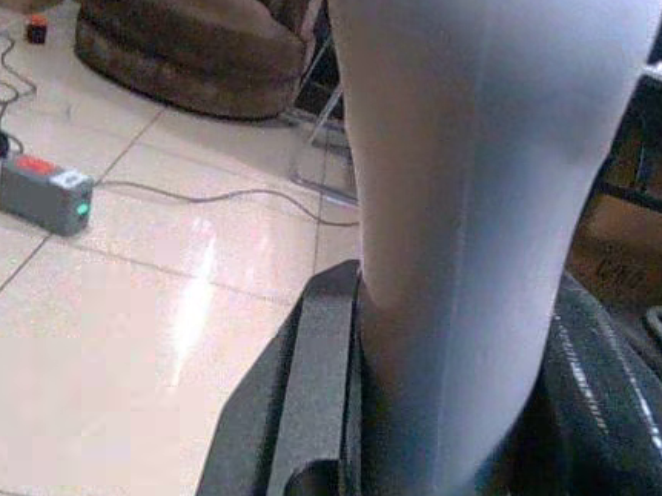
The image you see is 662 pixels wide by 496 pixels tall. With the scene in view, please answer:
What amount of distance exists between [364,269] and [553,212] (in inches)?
0.82

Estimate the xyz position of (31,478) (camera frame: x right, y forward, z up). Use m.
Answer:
(-0.365, 0.809, -0.281)

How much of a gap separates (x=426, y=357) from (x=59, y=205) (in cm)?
122.5

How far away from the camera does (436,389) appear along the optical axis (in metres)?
0.065

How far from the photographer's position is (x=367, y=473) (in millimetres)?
75

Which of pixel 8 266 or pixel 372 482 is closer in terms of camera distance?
pixel 372 482

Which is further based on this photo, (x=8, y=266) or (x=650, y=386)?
(x=8, y=266)

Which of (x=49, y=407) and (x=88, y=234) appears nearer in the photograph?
(x=49, y=407)

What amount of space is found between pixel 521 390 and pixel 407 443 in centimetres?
1.4

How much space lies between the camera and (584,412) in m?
0.059

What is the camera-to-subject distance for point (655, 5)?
0.059m

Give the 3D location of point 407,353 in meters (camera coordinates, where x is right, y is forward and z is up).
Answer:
(0.008, 0.066, -0.011)

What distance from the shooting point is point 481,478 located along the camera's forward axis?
70 mm

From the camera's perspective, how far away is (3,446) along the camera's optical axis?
0.832m

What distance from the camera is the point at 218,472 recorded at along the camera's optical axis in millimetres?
65

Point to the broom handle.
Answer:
[501, 125]

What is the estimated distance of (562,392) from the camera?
0.205 ft
